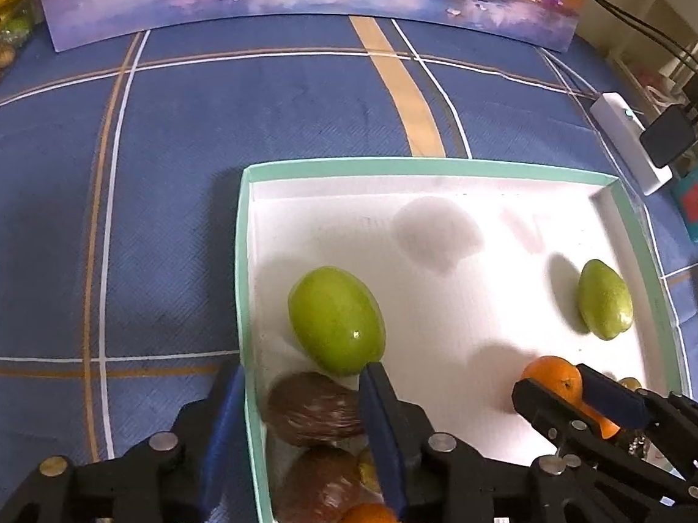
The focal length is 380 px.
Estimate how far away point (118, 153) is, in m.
0.221
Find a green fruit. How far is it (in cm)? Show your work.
Location: (337, 322)
Opposite edges: (300, 341), (374, 300)
Span in the image = sqrt((374 - 300)^2 + (341 - 300)^2) = 85 px
Physical span ≈ 3.7 cm
Distance = focal length * physical span / span in the image = 380 * 3.7 / 85 = 16.5 cm
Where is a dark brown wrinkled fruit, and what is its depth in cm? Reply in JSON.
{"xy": [310, 411], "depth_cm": 14.5}
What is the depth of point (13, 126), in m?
0.229
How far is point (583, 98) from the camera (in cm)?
30.1
